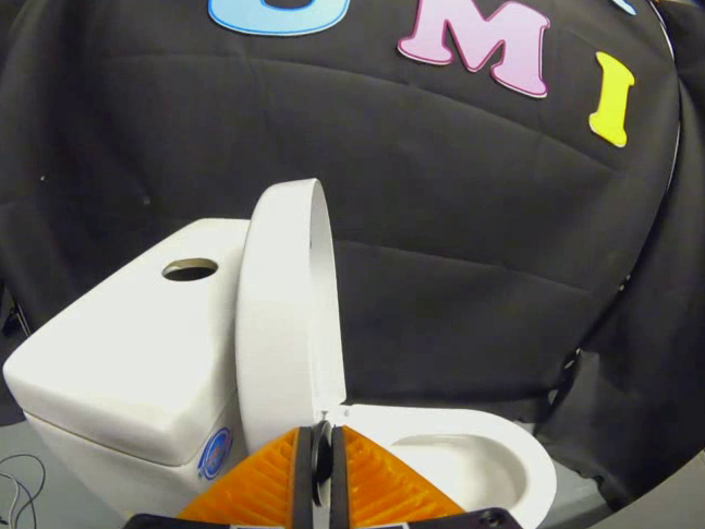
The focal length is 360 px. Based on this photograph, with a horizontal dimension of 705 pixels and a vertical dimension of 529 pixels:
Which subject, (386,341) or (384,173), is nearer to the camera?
(384,173)

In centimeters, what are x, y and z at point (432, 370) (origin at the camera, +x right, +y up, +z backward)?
(23.2, -34.0, -95.9)

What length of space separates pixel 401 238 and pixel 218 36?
0.65 m

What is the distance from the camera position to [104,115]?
58.4 cm

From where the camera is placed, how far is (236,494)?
0.272 ft

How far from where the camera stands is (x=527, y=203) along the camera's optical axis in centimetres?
77.8

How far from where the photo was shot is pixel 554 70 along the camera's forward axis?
0.64 m

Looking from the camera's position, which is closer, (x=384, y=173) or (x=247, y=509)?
(x=247, y=509)

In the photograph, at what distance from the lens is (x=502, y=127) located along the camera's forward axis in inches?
27.45

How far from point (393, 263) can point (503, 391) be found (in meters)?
0.67

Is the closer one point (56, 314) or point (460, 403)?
point (56, 314)

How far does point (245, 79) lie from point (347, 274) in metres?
0.54

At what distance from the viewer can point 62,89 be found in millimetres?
530

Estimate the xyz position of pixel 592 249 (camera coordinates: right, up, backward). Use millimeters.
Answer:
(681, 63, -848)

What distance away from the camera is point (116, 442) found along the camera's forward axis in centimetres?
12.7

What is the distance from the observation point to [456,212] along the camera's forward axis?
0.77m

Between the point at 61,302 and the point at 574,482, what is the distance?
5.935ft
